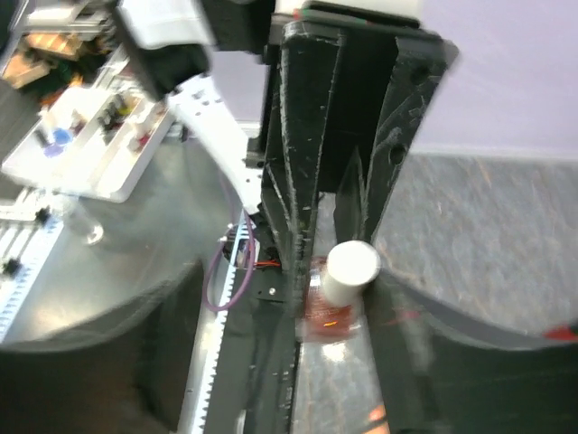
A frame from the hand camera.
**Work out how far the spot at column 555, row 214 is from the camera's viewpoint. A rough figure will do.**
roughly 0.63 m

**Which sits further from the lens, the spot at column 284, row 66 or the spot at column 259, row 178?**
the spot at column 259, row 178

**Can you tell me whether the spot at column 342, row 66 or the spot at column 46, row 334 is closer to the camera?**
the spot at column 342, row 66

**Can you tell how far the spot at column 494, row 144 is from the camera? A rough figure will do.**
roughly 0.73 m

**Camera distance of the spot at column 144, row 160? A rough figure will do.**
roughly 0.72 m

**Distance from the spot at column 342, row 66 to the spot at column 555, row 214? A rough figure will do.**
roughly 0.67 m

